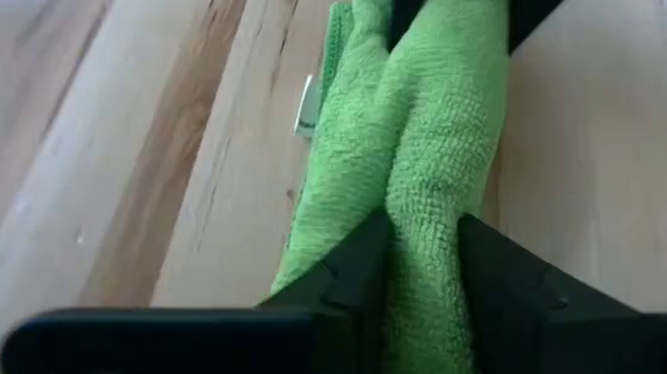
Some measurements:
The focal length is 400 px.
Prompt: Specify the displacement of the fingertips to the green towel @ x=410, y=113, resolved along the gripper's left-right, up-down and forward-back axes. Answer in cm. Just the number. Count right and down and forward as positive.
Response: [+0, -3, +2]

